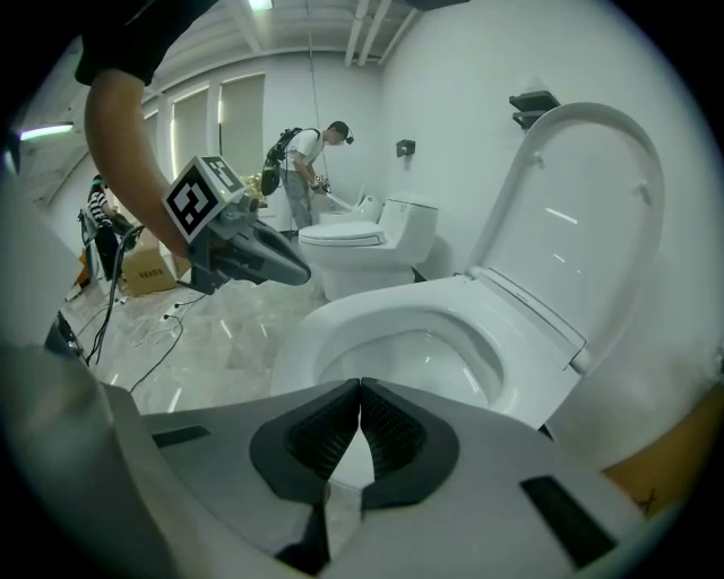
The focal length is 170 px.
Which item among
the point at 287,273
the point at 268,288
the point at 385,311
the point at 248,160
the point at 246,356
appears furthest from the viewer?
the point at 248,160

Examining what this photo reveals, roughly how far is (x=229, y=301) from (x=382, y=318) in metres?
1.172

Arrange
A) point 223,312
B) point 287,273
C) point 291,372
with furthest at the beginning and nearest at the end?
point 223,312 → point 291,372 → point 287,273

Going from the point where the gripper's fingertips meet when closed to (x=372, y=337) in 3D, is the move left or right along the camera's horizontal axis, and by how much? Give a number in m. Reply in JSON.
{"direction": "right", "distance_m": 0.030}

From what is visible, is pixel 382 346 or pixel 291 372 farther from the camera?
pixel 382 346

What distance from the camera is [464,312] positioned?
331 mm

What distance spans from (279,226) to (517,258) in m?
2.720

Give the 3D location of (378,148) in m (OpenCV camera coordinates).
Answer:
(0.223, -1.907, 1.886)

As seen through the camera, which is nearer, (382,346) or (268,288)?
(382,346)

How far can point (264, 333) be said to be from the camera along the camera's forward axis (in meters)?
0.801

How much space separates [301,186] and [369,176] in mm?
1056

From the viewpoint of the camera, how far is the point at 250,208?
176 millimetres

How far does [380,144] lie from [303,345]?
2.614 m

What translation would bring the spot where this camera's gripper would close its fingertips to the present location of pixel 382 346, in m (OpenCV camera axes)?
(0.054, 0.073, 0.263)

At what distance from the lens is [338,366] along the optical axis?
325 millimetres

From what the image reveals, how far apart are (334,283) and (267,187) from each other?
1.522m

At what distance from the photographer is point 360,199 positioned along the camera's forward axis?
176.9 cm

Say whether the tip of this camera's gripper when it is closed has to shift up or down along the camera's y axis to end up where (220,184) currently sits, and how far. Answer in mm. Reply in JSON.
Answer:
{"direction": "up", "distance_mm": 154}

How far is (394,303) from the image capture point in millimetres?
342

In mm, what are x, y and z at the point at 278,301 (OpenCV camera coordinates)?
(-537, 69, 1037)

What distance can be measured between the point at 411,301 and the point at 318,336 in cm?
20.0

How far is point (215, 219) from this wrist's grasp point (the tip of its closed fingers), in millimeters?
188

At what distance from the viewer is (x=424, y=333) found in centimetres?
38.8

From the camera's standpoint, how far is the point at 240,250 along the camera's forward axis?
0.508 feet

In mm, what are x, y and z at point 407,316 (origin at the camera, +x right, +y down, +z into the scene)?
(100, 55, 359)

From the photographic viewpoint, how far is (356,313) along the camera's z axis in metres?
0.316

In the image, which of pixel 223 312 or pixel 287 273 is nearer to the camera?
pixel 287 273
